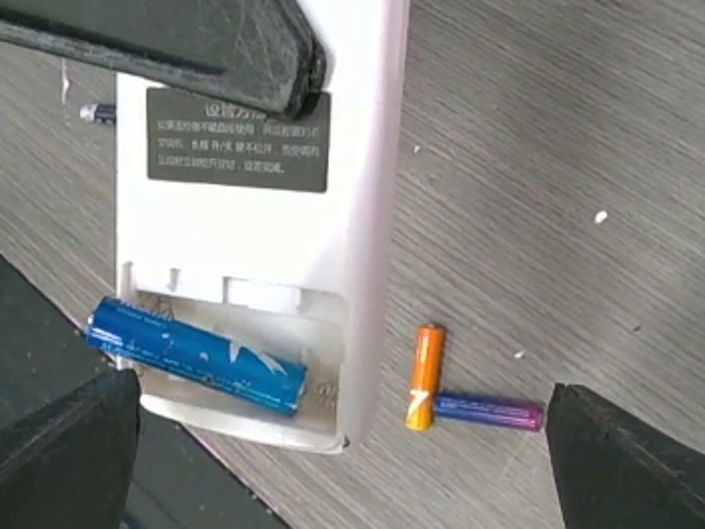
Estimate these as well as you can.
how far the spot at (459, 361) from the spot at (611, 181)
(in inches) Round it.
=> Close to 4 inches.
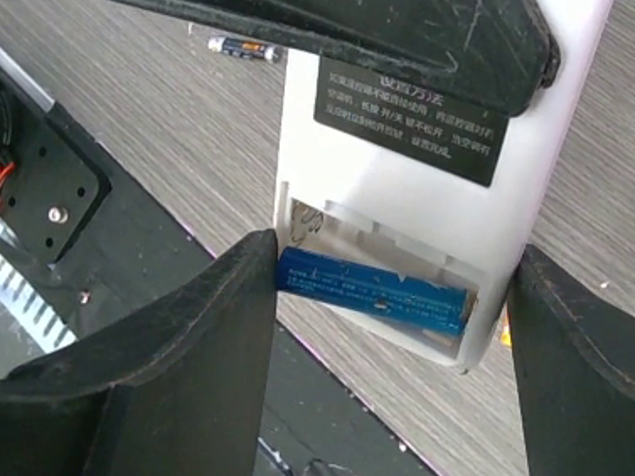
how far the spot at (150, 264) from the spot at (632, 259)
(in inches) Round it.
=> Close to 11 inches.
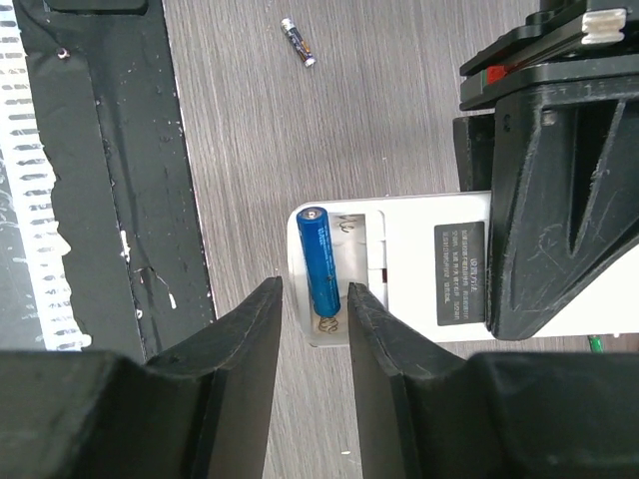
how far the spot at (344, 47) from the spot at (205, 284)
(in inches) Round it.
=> Close to 10 inches.
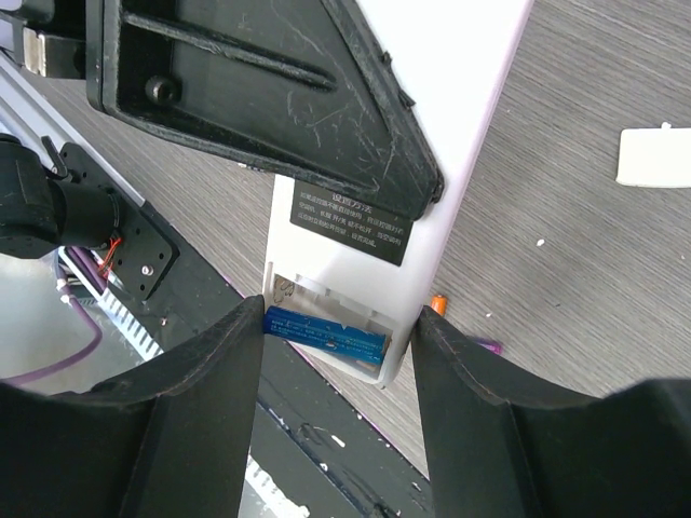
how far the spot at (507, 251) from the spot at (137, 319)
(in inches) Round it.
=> Close to 14 inches.
